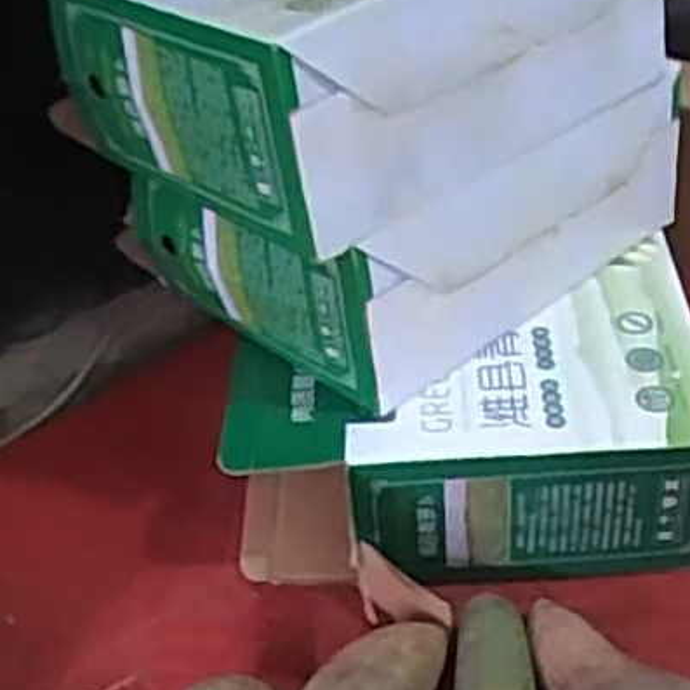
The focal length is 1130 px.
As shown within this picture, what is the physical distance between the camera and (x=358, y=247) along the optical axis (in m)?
0.742

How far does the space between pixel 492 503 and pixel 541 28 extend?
33.1cm

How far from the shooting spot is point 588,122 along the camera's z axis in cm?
85.6

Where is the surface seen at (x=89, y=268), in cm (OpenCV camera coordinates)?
(-26.1, -7.7, 120.4)

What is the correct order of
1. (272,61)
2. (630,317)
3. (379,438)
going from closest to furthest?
1. (272,61)
2. (379,438)
3. (630,317)

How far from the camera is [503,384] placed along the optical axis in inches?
32.96

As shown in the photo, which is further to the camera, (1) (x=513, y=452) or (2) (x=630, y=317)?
(2) (x=630, y=317)

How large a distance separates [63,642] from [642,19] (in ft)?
2.100

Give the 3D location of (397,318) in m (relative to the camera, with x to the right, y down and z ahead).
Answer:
(0.037, -0.018, 0.799)

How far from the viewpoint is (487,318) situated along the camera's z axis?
2.892ft

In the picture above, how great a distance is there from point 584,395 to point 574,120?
0.677 feet

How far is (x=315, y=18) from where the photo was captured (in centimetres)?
67.1

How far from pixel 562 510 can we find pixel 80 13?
0.475 meters

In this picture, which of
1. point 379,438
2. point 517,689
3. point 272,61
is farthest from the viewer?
point 379,438

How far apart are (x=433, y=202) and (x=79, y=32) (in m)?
0.270

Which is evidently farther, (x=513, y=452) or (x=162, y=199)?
(x=162, y=199)

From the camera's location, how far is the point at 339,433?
818 mm

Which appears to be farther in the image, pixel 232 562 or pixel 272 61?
pixel 232 562

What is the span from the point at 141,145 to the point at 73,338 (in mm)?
325

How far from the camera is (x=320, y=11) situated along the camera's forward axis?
2.238 ft

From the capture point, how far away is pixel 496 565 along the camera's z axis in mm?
832

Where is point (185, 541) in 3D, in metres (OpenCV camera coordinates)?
(-0.123, 0.153, 0.885)

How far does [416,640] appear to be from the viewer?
0.753 metres
